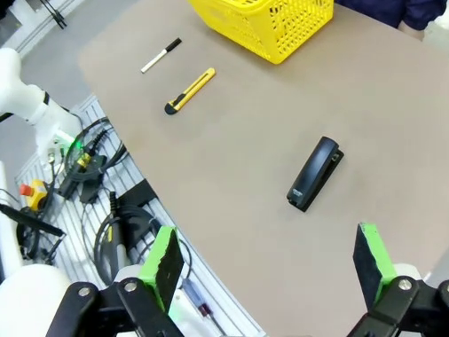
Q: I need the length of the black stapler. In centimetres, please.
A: About 11.7 centimeters.
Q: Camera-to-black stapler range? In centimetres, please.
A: About 48.1 centimeters.
